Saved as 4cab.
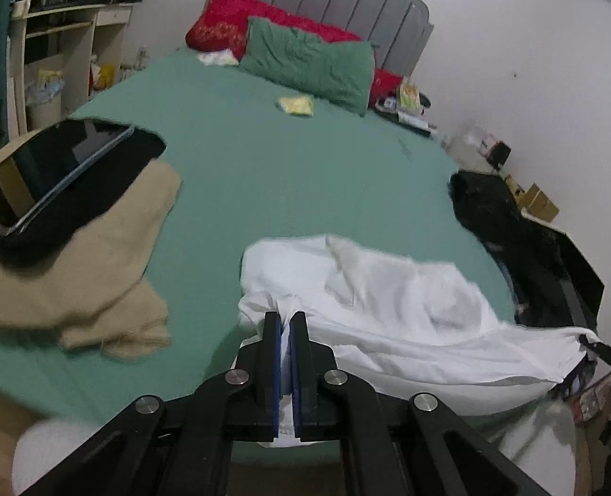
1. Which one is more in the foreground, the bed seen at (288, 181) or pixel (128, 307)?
Pixel (128, 307), it seems.
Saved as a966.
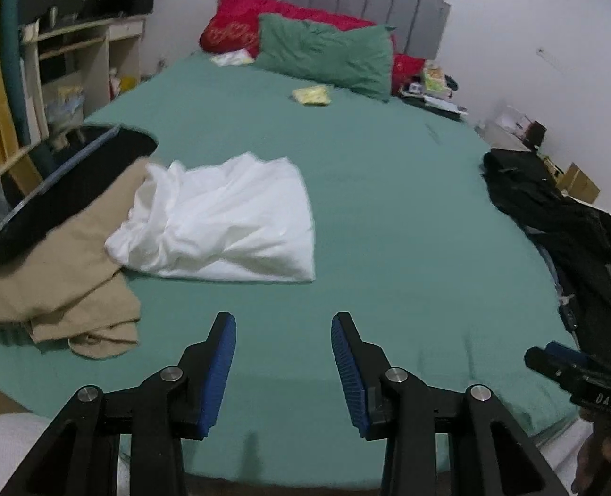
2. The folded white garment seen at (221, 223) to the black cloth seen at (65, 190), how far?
My estimate is 20.0 centimetres.
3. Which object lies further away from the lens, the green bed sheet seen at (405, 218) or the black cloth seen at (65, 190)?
The green bed sheet, it's more distant.
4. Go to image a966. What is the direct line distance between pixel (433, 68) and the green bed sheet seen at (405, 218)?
My estimate is 130.1 centimetres.
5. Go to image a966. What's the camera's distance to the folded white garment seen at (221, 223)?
Estimated at 31.5 centimetres.
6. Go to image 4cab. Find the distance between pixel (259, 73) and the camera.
Close to 112.4 centimetres.
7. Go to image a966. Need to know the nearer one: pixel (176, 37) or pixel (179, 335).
It looks like pixel (179, 335) is nearer.
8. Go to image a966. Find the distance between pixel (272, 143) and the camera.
58.0 centimetres.
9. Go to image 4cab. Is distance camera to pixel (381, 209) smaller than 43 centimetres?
no
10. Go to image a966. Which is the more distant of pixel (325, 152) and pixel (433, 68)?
Pixel (433, 68), it's more distant.
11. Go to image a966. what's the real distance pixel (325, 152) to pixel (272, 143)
Approximately 11.7 centimetres.
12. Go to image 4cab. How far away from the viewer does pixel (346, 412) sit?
Roughly 6.4 centimetres.
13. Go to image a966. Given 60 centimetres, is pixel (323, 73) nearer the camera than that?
no
